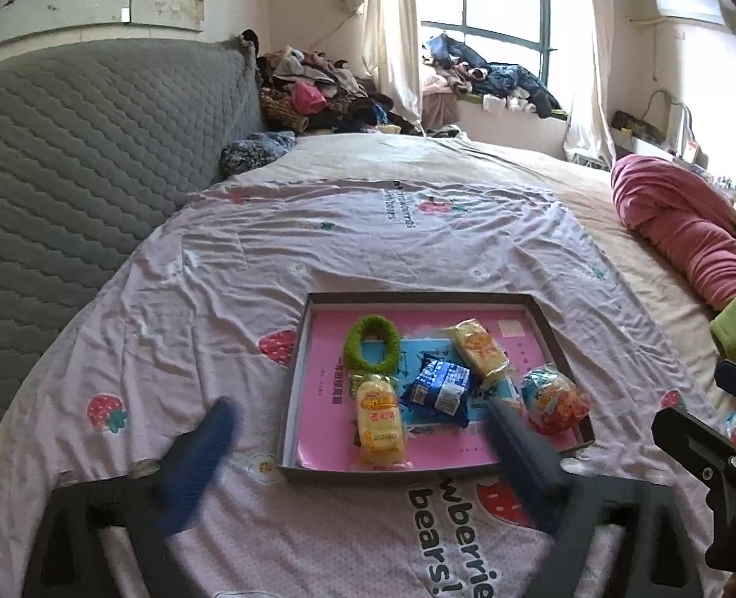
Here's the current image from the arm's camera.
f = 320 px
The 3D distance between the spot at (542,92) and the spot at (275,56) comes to 2.18m.
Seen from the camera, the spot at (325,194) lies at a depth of 0.72m.
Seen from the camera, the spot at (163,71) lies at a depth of 0.65m.
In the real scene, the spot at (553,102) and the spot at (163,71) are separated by 3.00m, point to point.
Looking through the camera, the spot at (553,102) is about 2.18m away.
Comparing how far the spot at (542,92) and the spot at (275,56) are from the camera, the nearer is the spot at (275,56).
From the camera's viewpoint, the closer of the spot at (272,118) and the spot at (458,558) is the spot at (458,558).
